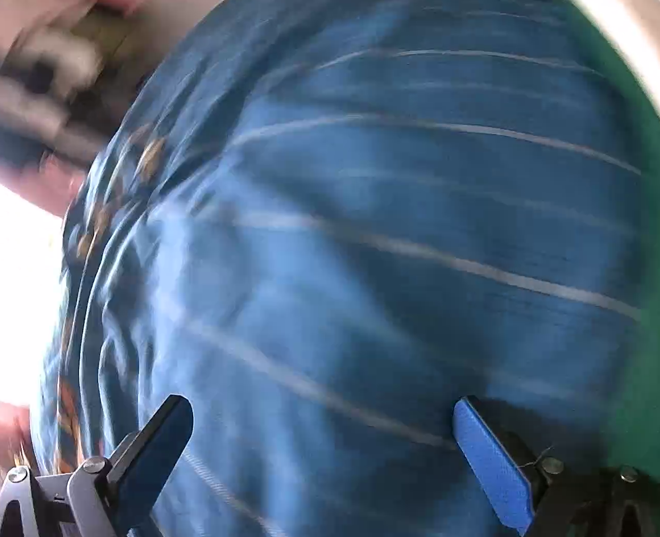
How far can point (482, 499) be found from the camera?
80mm

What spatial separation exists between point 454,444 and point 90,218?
0.425m

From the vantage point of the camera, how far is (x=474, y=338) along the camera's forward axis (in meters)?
0.104

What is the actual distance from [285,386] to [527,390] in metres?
0.100

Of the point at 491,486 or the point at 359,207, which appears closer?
the point at 491,486

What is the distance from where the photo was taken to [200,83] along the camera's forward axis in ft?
0.996

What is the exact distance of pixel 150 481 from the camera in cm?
6.2

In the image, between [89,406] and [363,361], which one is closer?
[363,361]

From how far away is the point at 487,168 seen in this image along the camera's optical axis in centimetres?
12.3

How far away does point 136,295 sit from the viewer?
217 millimetres

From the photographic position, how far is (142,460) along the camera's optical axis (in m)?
0.062

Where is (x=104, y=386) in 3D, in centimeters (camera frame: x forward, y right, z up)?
(19.7, -18.6, -9.2)

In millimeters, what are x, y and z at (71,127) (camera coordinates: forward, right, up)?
(811, -972, 581)

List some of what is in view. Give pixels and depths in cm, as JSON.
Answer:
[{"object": "blue striped bedcover", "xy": [370, 264], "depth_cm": 13.5}]

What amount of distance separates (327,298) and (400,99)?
12.0 cm

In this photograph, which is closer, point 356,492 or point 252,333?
point 356,492

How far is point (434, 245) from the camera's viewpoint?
0.402 ft

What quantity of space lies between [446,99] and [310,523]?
21.6cm
